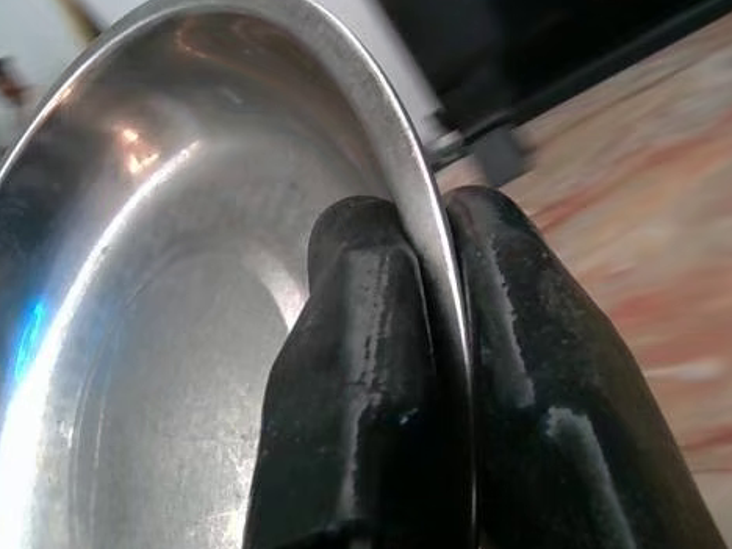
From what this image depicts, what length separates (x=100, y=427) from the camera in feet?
0.59

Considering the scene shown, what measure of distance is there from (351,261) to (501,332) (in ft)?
0.06

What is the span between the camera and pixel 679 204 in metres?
0.44

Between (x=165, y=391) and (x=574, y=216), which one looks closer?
(x=165, y=391)

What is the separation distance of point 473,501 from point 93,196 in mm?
158

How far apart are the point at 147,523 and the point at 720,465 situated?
0.745 ft

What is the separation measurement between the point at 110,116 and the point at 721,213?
1.249 feet

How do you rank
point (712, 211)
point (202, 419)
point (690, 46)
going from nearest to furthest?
point (202, 419) → point (712, 211) → point (690, 46)

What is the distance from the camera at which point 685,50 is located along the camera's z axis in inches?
26.46

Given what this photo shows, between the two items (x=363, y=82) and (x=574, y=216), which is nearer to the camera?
(x=363, y=82)

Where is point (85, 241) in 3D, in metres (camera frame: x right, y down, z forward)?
(-0.085, -0.010, 0.193)

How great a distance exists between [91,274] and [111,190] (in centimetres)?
2.7

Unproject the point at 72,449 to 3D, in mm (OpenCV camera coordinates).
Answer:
(-84, 50, 185)

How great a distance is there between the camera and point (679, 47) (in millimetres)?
691

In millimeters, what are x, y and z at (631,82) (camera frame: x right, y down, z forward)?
(303, -219, 702)

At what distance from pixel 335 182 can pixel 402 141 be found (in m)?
0.04

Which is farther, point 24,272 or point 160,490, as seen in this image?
point 24,272

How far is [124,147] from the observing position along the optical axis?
0.18 meters

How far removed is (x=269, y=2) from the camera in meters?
0.11

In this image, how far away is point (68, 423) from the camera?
19.0 centimetres

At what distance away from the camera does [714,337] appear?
323mm

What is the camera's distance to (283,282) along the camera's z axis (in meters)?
0.14

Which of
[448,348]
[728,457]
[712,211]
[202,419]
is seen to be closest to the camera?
[448,348]
